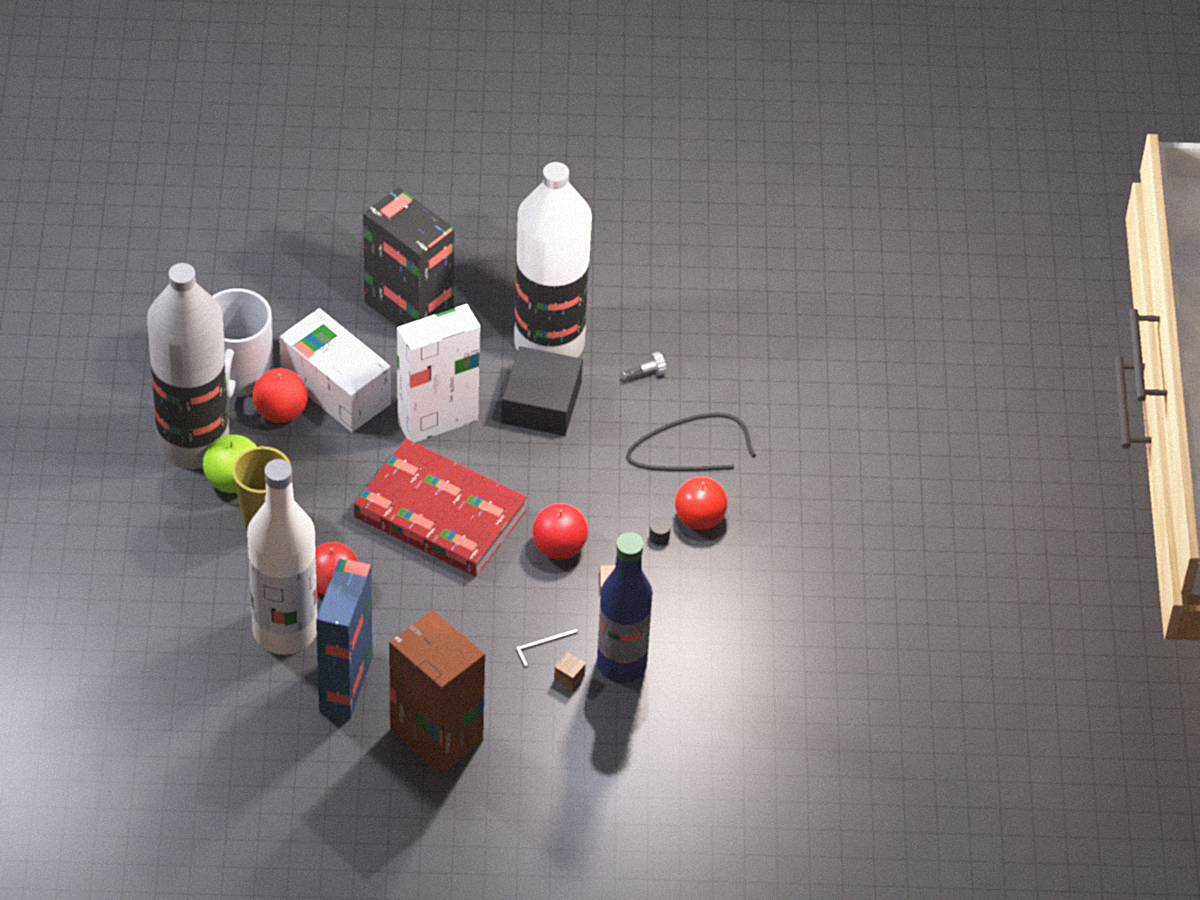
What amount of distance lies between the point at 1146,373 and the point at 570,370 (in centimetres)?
71.0

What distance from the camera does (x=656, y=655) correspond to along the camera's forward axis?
4.837m

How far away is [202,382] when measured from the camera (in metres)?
4.865

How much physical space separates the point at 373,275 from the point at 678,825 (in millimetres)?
851

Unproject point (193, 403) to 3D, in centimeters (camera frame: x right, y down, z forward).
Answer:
(-48.3, -5.5, 489.0)

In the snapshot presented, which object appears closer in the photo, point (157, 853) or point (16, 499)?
point (157, 853)

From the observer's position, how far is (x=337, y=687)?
15.488ft

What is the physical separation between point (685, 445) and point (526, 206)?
0.360 metres

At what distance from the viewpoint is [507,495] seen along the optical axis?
16.216ft

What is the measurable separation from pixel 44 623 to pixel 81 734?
166mm

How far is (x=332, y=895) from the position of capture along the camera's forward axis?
461.4 cm

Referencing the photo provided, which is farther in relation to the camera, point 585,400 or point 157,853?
point 585,400

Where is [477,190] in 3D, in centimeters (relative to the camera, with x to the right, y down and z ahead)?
(-15.7, -33.4, 528.6)

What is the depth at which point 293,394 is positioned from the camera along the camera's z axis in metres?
4.996

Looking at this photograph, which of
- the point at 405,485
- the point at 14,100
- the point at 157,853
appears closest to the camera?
the point at 157,853

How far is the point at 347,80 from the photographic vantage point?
17.713 feet

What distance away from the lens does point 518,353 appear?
199.03 inches
